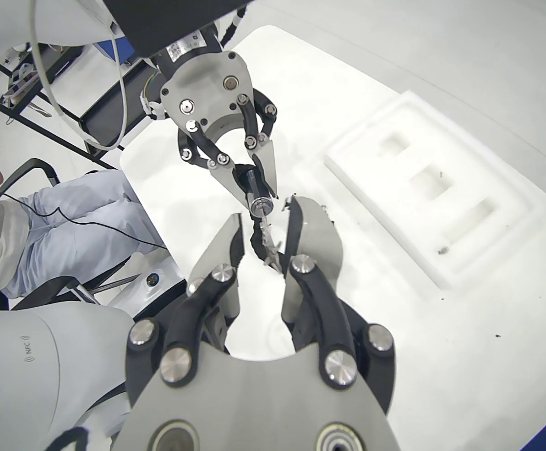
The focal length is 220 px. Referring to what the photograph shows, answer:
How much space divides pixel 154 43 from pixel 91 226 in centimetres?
76.7

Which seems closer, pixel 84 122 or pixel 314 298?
pixel 314 298

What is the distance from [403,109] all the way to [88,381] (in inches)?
27.83

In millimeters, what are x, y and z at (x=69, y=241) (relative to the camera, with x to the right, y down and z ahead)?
(-639, 51, 639)

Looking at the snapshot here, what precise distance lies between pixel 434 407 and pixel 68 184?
42.57 inches

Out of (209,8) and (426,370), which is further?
(426,370)

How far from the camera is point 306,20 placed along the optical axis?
1.31 meters

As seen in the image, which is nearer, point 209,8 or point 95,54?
point 209,8

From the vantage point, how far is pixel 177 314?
0.07 metres

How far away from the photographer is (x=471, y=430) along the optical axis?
0.30 metres

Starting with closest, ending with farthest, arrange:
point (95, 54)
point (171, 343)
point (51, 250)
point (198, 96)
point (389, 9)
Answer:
1. point (171, 343)
2. point (198, 96)
3. point (51, 250)
4. point (389, 9)
5. point (95, 54)

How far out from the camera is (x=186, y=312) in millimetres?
71

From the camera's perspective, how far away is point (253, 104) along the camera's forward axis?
16.4 centimetres

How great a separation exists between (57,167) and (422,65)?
2653 millimetres

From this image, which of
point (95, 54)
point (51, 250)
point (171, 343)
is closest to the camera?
point (171, 343)

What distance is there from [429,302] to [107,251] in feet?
2.73

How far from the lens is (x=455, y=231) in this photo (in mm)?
341

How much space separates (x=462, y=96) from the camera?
96.7 centimetres

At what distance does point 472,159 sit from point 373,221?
193mm

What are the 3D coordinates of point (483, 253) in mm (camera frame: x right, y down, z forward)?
(316, 43, 323)

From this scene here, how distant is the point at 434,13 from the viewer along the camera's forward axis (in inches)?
43.51

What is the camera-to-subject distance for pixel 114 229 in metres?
0.65

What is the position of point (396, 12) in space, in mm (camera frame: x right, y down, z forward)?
(738, -1262, 1162)
